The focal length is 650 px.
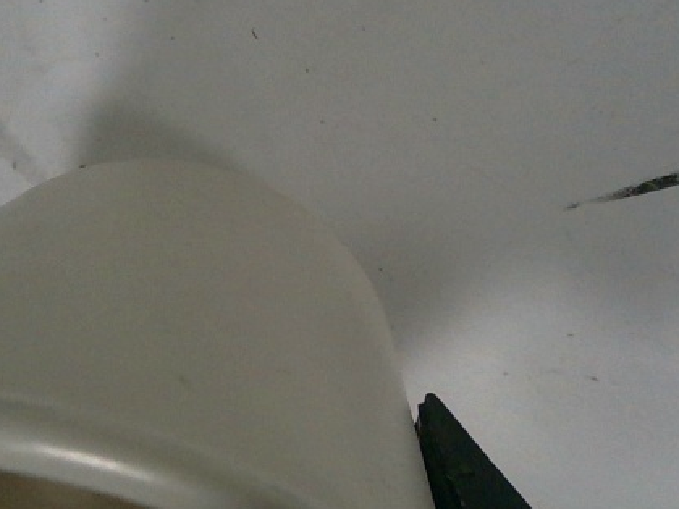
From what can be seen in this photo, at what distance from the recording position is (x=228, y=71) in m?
0.146

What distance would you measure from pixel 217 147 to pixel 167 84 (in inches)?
0.74

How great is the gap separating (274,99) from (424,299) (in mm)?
57

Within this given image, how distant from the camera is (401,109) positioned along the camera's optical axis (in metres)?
0.140

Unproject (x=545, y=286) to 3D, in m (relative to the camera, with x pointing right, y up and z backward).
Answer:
(0.045, -0.007, -0.142)

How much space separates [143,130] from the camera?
153 mm

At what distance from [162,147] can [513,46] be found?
0.082 metres

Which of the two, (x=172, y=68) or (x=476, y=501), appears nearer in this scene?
(x=476, y=501)

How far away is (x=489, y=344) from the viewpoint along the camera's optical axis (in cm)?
14.8

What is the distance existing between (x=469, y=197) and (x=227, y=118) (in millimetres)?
58

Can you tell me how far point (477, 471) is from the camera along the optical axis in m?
0.079

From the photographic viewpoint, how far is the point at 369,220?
0.147 m

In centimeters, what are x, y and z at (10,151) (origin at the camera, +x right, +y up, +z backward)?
(-8.4, 2.6, -16.2)

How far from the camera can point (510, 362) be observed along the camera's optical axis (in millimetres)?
148

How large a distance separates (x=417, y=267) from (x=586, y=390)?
1.85 inches

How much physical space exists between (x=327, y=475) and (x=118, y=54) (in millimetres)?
120

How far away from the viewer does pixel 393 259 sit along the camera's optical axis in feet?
0.484

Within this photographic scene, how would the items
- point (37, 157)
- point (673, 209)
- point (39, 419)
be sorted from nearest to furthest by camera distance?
point (39, 419) < point (673, 209) < point (37, 157)

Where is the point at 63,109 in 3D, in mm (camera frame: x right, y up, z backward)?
(-68, 36, -156)

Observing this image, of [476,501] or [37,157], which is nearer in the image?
[476,501]

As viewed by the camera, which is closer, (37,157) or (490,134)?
(490,134)

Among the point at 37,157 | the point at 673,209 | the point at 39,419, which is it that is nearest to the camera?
the point at 39,419

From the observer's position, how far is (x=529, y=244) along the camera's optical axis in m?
0.141
